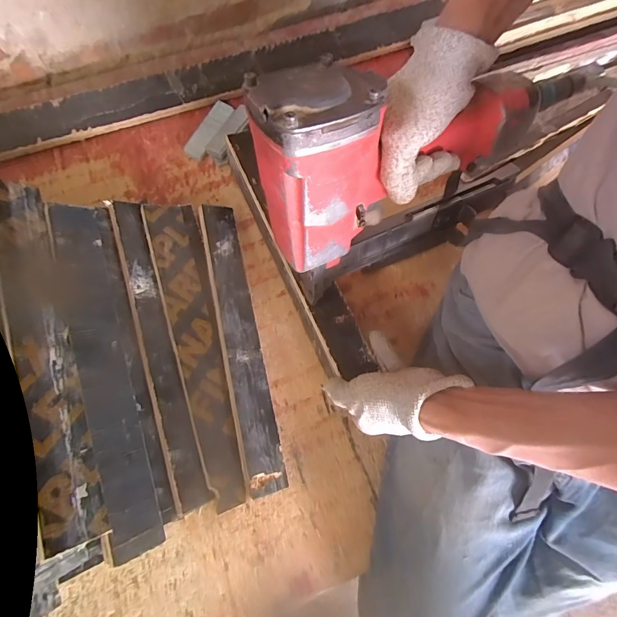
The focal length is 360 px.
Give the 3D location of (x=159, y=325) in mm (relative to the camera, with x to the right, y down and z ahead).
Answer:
(-175, 19, 422)

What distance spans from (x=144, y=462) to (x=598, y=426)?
38.5cm

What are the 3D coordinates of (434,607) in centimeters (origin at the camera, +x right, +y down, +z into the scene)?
(12.7, 30.0, 36.0)

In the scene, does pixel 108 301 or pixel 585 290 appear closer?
pixel 585 290

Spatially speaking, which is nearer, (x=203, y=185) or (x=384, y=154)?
(x=384, y=154)

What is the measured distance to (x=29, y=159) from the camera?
52.1cm

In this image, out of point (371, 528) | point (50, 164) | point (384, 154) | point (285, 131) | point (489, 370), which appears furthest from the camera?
point (50, 164)

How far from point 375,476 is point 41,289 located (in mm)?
429

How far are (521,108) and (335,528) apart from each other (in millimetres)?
479

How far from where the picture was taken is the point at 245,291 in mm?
472

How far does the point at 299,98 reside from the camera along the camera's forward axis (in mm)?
218

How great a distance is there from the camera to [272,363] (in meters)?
0.475

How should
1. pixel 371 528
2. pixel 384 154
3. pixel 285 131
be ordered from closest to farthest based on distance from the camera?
pixel 285 131 < pixel 384 154 < pixel 371 528

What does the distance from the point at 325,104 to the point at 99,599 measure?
536 mm

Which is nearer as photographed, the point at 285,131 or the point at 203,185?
the point at 285,131

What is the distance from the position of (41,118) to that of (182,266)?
1.101ft

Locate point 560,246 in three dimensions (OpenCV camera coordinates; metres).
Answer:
(0.219, -0.054, 0.313)

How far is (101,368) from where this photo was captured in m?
0.367

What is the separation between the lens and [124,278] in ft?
1.372

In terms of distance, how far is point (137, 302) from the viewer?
41.3 centimetres

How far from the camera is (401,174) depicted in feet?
0.940

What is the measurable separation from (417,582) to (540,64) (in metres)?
0.750

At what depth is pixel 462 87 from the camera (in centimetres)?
27.1
